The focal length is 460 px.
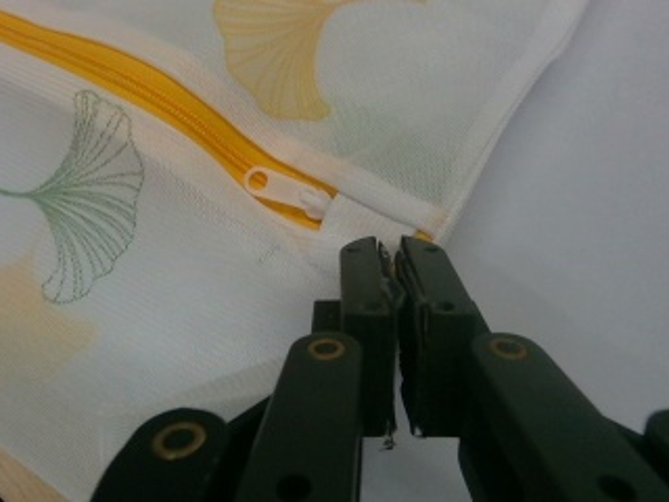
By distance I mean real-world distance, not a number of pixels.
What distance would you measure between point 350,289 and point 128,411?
0.076 metres

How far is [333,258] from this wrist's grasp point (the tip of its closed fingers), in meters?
0.015

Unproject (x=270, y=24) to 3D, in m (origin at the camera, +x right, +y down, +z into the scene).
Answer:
(-0.021, -0.074, 0.148)

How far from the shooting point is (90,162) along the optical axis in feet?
0.453

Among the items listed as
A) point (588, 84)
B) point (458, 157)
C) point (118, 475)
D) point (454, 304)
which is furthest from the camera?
point (588, 84)

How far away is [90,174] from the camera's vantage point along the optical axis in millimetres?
138

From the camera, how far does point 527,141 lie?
0.438 feet

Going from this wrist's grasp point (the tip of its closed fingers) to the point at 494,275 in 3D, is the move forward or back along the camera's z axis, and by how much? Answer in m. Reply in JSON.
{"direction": "forward", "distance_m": 0.021}

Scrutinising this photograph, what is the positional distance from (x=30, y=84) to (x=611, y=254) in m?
0.186

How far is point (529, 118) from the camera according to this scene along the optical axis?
5.32 inches

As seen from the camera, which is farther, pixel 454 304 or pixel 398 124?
pixel 398 124

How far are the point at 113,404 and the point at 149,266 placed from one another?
37 millimetres

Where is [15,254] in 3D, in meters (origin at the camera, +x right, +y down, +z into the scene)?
(-0.094, 0.001, 0.136)

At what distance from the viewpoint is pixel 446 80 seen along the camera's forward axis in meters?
0.127

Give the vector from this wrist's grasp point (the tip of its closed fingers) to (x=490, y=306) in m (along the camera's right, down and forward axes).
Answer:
(0.033, 0.010, 0.021)

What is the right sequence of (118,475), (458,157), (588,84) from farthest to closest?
(588,84), (458,157), (118,475)

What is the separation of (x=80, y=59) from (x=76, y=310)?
79mm

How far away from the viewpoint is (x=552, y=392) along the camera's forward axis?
0.194 ft

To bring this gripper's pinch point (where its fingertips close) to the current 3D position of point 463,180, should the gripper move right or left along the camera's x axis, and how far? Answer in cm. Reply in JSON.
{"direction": "right", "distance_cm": 2.0}

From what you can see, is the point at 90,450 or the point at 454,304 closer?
the point at 454,304

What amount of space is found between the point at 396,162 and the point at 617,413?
9.2 cm

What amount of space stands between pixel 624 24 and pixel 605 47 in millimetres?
12

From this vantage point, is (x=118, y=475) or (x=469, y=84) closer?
(x=118, y=475)

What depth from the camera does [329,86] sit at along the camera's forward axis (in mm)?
133

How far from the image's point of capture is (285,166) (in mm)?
127

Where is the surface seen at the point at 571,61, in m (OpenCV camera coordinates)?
(0.075, -0.060, 0.140)

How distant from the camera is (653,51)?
0.140 metres
